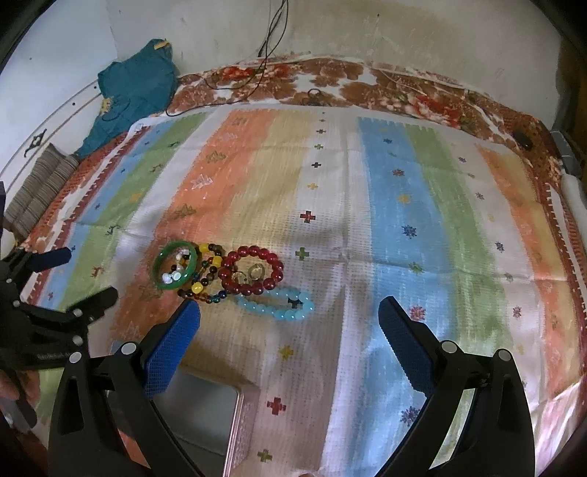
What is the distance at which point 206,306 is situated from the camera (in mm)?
241

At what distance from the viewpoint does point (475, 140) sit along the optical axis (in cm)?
43.0

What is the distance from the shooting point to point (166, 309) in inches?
9.41

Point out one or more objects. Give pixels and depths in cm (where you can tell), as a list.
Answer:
- light blue bead bracelet (277, 305)
- metal box (206, 418): 11.9 cm
- green bangle (176, 270)
- red bead bracelet (251, 272)
- yellow-and-dark bead string (206, 273)

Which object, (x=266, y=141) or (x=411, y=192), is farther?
(x=266, y=141)

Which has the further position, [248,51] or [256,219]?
[248,51]

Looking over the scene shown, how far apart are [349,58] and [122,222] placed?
82.9cm

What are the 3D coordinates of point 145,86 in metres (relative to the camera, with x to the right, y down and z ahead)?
(-0.569, -0.591, 0.576)

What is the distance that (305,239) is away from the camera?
278 millimetres

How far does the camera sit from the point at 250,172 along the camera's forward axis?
0.361m

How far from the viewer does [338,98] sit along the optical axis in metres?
0.526

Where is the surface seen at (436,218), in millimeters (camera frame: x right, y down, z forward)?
(216, -32, 290)

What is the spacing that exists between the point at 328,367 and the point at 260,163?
326 mm

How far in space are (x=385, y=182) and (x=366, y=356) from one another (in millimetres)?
261

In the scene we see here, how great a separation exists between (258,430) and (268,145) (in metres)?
0.440

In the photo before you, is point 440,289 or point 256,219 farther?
point 256,219

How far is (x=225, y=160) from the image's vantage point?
38.6 centimetres

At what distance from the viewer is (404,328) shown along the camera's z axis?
84 millimetres
